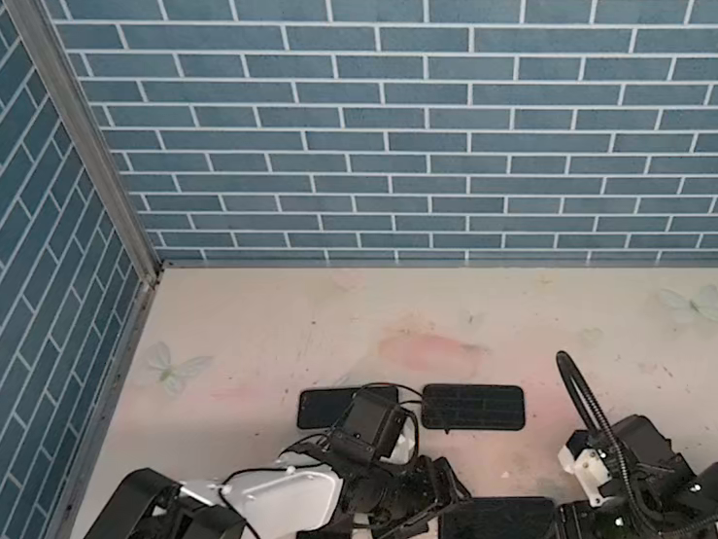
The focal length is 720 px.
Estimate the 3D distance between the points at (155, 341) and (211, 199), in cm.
24.6
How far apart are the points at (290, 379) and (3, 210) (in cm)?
42.9
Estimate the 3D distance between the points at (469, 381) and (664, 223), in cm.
44.3
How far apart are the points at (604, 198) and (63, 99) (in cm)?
81.1
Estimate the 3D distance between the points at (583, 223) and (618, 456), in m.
0.602
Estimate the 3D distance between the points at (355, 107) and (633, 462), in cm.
65.0
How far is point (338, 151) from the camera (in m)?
1.096
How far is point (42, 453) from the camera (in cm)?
96.5
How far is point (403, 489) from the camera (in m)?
0.815
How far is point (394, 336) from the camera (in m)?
1.141
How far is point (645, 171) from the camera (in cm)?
113.1
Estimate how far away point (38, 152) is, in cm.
95.8
